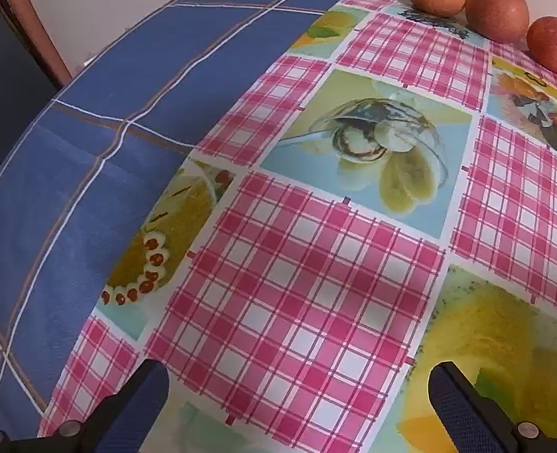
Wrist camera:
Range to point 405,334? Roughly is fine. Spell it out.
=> fourteen centimetres
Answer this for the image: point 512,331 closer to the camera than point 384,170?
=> yes
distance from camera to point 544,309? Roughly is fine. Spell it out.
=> thirteen centimetres
